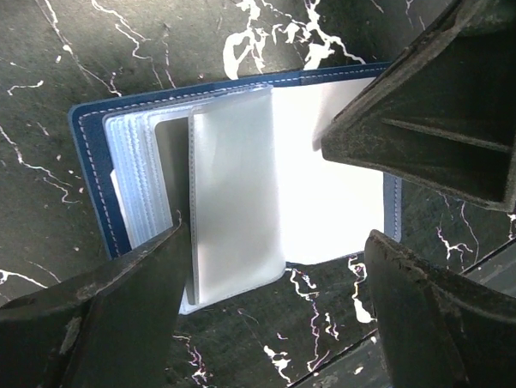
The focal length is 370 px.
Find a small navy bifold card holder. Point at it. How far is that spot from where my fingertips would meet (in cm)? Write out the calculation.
Where the fingertips would meet: at (274, 234), depth ~ 14.9 cm
Small navy bifold card holder: at (200, 154), depth ~ 14.9 cm
Ahead = object depth - fingertip depth = 14.9 - 14.9 = 0.0 cm
Right of the fingertips ~ -3.0 cm
Down from the fingertips ~ -3.2 cm
Straight-line distance = sqrt(ahead**2 + right**2 + down**2) = sqrt(0.0**2 + (-3.0)**2 + (-3.2)**2) = 4.4 cm
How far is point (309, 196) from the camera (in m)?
0.192
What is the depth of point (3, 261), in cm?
16.3
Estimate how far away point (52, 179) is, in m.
0.158
